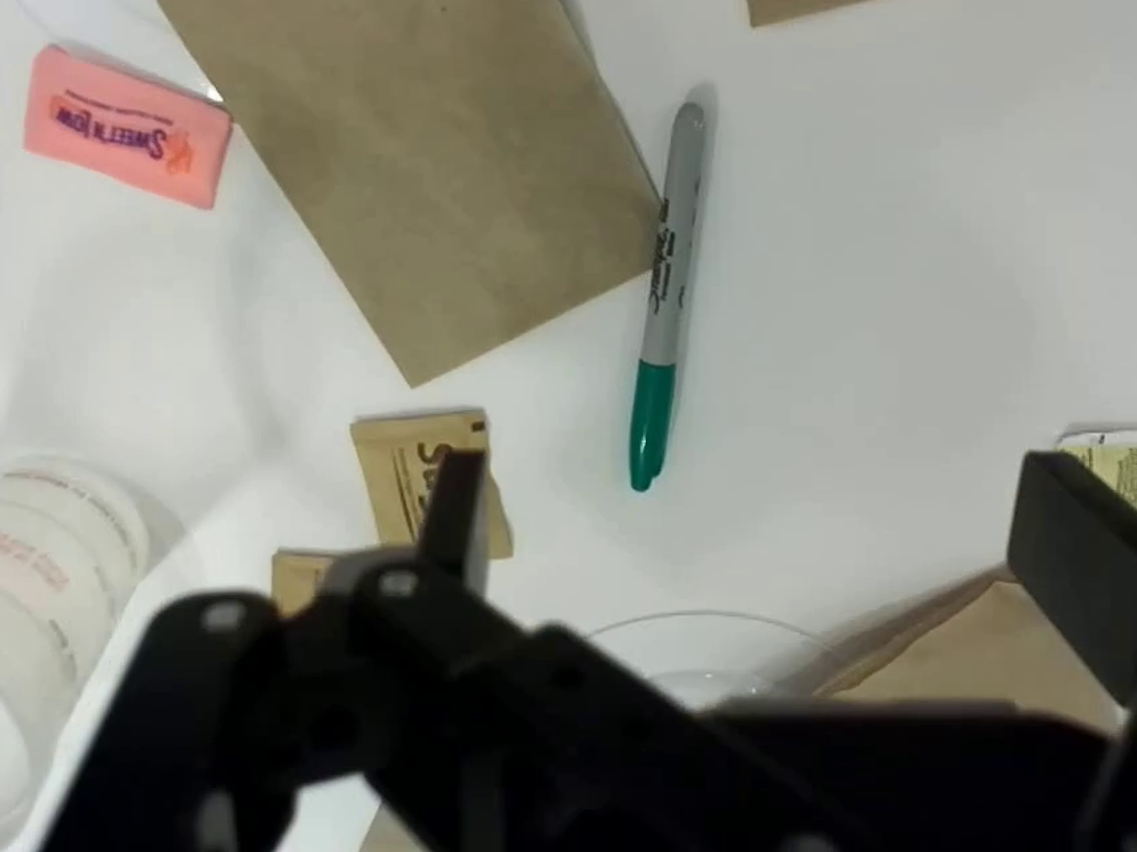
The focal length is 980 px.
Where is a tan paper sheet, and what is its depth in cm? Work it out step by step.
Position in the image: (452, 148)
Edge pixels: (265, 163), (568, 3)
Apparent span = sqrt((568 - 265)^2 + (163 - 3)^2) = 343 px
Physical span ≈ 10.7 cm
Depth = focal length * physical span / apparent span = 980 * 10.7 / 343 = 30.6 cm
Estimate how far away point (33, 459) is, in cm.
35.0
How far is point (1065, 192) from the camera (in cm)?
32.4
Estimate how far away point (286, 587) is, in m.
0.369
